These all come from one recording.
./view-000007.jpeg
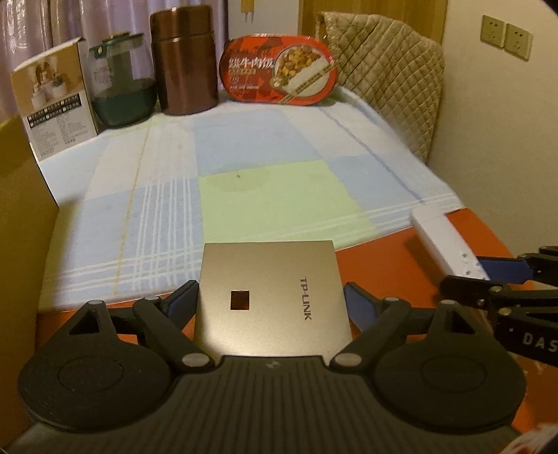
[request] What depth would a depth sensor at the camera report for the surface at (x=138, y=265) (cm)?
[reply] approximately 18.9 cm
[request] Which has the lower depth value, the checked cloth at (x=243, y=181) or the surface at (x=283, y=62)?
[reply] the checked cloth at (x=243, y=181)
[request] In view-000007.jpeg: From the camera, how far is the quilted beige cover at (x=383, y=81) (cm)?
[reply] approximately 51.8 cm
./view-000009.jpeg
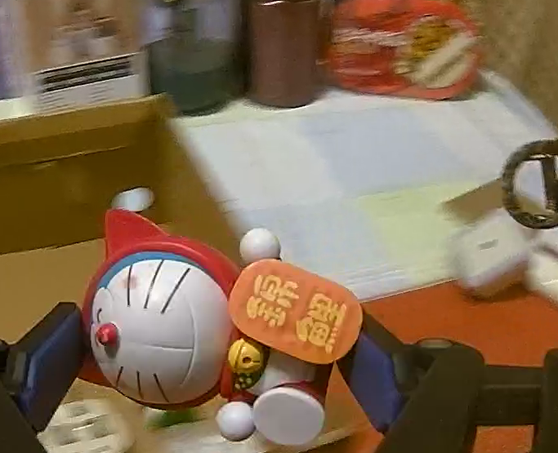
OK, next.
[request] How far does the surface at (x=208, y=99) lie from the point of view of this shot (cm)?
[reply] approximately 71.2 cm
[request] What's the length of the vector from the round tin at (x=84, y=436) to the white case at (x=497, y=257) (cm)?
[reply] approximately 33.2 cm
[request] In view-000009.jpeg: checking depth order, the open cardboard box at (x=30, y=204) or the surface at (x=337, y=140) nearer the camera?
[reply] the open cardboard box at (x=30, y=204)
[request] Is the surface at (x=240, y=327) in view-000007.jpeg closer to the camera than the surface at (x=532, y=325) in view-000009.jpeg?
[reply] yep
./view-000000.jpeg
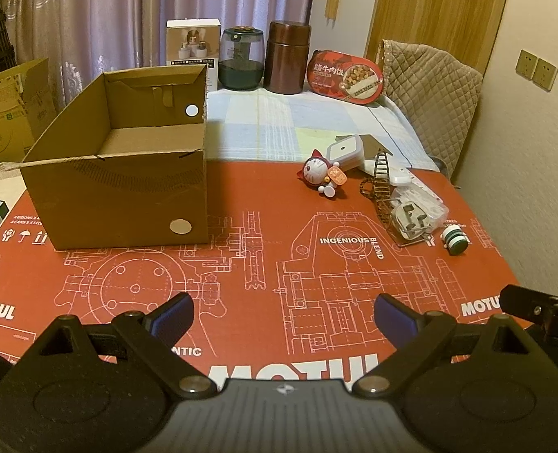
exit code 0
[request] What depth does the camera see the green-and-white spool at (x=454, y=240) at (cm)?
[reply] approximately 37.3 cm
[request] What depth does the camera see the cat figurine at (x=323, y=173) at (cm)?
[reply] approximately 44.1 cm
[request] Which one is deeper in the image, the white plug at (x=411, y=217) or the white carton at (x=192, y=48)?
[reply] the white carton
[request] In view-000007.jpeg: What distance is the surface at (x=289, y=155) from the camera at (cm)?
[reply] approximately 30.5 cm
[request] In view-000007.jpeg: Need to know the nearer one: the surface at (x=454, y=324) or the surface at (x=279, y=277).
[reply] the surface at (x=454, y=324)
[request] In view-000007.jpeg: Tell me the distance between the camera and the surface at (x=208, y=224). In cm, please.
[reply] approximately 22.3 cm
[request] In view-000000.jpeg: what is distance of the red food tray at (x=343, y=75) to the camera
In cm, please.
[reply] approximately 72.5 cm
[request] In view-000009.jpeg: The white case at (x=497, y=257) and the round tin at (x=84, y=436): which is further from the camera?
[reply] the white case
